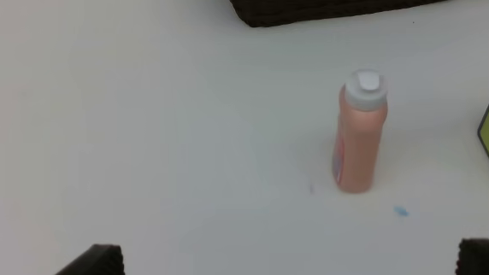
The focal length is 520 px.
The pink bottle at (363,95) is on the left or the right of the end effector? right
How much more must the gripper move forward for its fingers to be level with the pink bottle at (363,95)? about 0.22 metres
